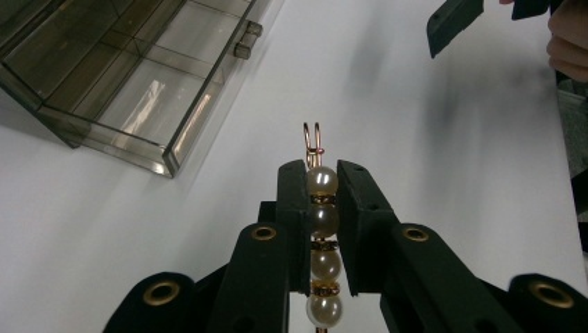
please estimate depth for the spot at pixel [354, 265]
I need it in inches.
3.0 inches
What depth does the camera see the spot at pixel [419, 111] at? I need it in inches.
9.3 inches
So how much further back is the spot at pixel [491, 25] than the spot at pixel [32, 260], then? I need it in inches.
5.1 inches
